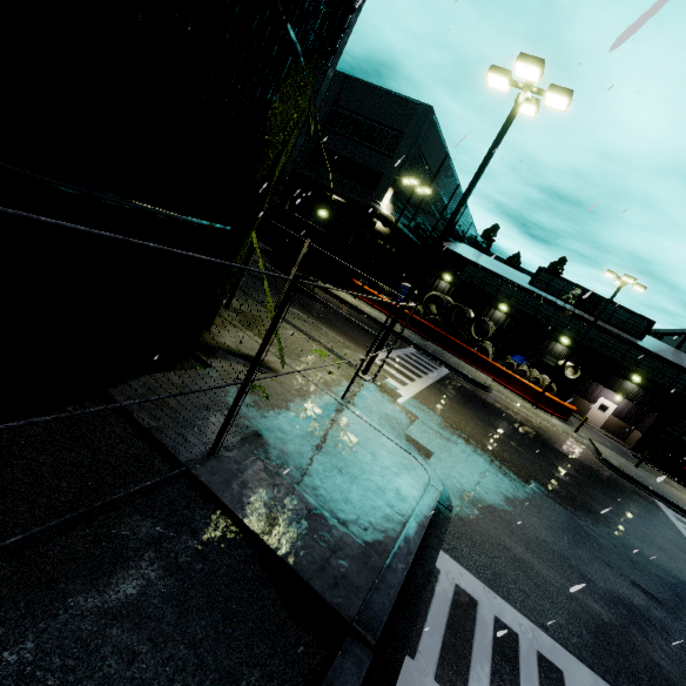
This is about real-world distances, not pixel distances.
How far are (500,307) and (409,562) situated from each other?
33326 mm

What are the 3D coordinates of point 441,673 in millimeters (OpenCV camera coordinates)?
(1200, 4037, 4476)

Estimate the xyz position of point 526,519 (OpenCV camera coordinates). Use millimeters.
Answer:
(4748, 4567, 9517)

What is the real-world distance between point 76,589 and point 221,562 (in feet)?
4.60

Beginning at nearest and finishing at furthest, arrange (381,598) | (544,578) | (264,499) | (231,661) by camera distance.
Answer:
1. (231,661)
2. (381,598)
3. (264,499)
4. (544,578)

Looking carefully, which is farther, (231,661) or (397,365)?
(397,365)

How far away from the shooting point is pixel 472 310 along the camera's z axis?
36.3 metres

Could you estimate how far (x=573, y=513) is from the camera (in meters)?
11.5

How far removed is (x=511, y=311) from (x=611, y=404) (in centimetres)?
1212

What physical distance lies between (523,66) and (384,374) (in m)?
10.6

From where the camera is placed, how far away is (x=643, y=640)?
7.15 metres

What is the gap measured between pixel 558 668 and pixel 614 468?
19.2m

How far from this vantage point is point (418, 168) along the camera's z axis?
32.6 meters

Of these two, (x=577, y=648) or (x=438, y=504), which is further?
(x=438, y=504)

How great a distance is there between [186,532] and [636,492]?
22.2m

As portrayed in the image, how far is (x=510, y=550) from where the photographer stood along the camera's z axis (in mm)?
7797

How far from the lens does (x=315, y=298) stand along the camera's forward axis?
75.4ft

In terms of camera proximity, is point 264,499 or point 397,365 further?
point 397,365

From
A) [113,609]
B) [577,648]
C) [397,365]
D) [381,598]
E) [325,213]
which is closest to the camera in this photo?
[113,609]

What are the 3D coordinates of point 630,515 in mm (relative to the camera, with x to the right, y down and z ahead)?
(11274, 6760, 14408)

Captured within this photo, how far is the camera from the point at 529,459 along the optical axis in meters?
14.5

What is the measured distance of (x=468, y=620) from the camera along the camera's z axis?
17.9 feet

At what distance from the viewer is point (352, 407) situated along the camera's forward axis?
32.4 ft
